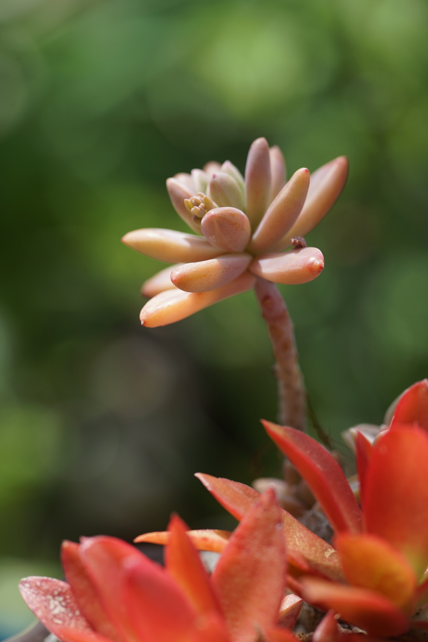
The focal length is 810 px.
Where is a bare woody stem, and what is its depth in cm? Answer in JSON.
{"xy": [283, 354], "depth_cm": 18.2}
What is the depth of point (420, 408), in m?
0.146
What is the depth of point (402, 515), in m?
0.132
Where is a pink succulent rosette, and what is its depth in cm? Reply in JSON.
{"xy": [235, 232], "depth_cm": 16.6}
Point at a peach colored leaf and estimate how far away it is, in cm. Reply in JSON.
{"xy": [189, 301], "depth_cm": 16.4}
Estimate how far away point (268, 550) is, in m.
0.132
